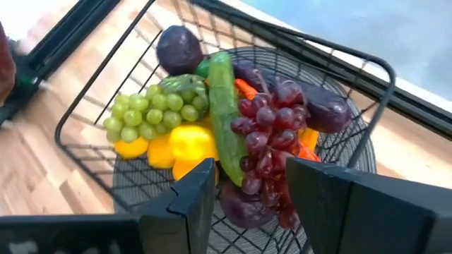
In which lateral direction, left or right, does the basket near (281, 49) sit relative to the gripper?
right
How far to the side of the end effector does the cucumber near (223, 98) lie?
left 19 millimetres
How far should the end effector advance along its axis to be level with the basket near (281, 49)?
approx. 277 millimetres
